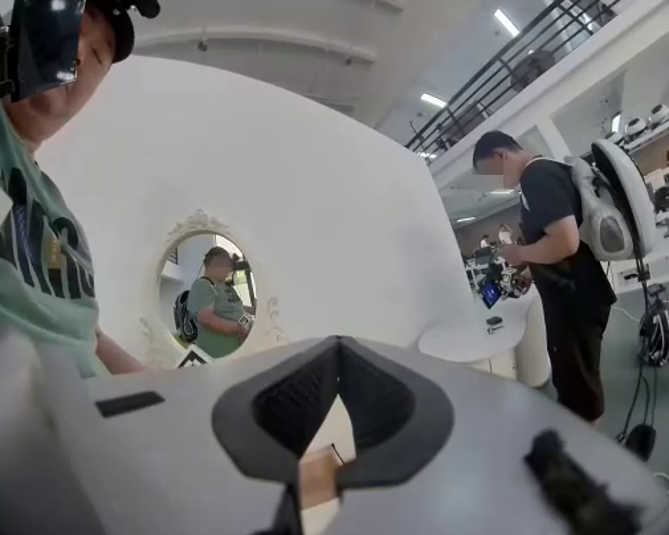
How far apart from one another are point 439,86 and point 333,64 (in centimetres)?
301.8

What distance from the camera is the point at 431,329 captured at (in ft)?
3.861

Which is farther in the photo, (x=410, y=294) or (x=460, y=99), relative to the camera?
(x=460, y=99)

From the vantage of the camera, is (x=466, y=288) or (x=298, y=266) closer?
(x=298, y=266)

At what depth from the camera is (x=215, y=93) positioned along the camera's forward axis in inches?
36.77

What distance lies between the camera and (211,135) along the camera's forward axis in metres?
0.894

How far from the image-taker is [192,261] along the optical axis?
0.821 metres

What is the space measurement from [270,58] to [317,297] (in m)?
5.772

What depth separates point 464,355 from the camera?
729 millimetres

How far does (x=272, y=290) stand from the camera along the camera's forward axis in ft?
2.980

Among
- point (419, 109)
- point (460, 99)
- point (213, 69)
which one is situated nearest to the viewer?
point (213, 69)

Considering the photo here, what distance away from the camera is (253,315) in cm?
87.5

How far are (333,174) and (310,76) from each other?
526.7cm

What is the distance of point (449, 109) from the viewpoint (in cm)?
279.4

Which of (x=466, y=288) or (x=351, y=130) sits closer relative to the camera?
(x=351, y=130)

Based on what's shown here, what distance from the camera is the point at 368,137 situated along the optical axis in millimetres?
1357

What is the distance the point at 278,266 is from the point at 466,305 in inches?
55.12

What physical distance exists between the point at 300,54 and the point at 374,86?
2.274 m

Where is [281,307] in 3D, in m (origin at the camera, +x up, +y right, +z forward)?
(-0.190, -0.244, 0.912)

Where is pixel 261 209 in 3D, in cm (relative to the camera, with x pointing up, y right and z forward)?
(28.6, -37.2, 94.7)

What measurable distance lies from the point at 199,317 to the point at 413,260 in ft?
4.134

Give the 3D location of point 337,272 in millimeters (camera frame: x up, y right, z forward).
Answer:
(-25, 14, 1050)

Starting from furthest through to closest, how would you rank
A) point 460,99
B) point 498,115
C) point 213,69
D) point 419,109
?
point 419,109, point 460,99, point 498,115, point 213,69
